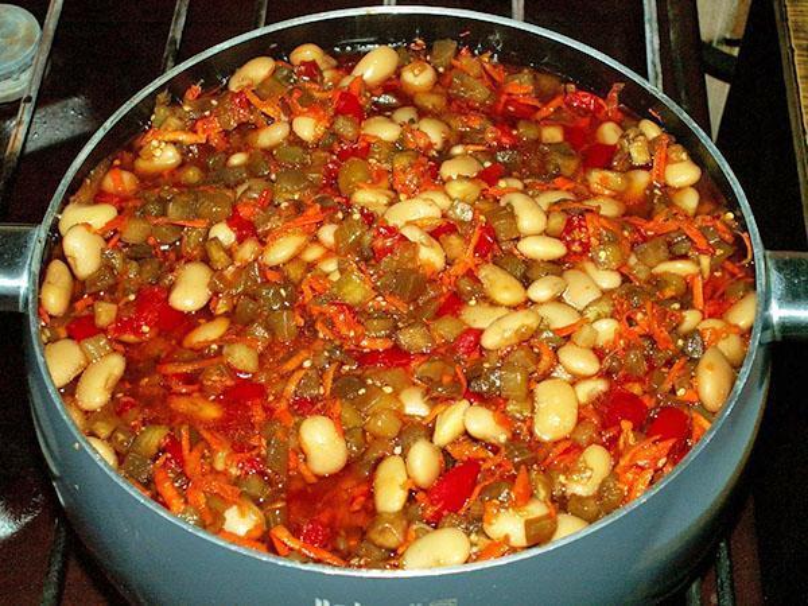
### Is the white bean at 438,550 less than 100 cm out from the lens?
Yep.

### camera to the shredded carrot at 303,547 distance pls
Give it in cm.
About 65.4 cm.

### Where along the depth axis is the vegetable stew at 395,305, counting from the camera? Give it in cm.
About 71.8 cm.

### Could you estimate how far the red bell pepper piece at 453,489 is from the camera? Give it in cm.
About 67.3 cm.

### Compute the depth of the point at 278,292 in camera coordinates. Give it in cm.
About 72.1 cm.

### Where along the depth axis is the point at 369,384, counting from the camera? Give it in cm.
About 70.0 cm.

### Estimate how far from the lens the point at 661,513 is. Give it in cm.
About 63.0 cm.

